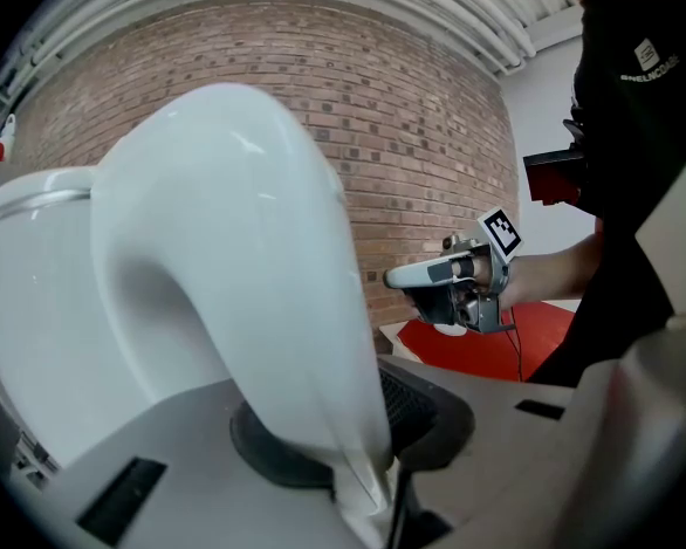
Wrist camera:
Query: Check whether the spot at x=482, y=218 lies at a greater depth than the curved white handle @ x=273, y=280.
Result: Yes
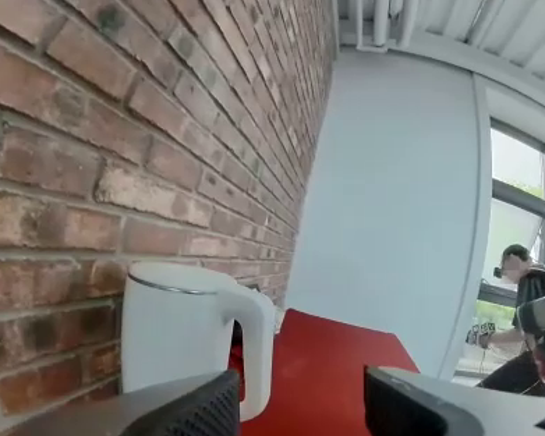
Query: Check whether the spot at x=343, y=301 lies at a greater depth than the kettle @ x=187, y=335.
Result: Yes
